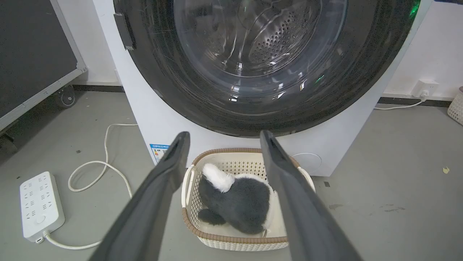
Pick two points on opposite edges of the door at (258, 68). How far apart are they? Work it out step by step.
Physical span ≈ 46.6 cm
Endpoints: (138, 68), (387, 68)
Apparent span = 387 − 138 = 249 px
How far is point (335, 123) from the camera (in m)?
0.44
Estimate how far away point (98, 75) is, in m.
1.04
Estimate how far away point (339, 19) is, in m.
0.31
